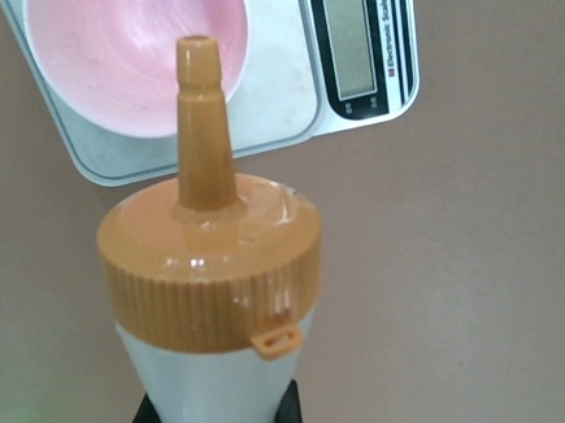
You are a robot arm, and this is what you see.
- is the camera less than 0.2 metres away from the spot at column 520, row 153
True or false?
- false
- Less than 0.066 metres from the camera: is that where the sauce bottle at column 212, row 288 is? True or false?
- false
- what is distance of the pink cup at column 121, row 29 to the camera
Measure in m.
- Looks like 0.221 metres.
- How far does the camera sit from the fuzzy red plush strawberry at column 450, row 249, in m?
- I don't see any fuzzy red plush strawberry in this image.
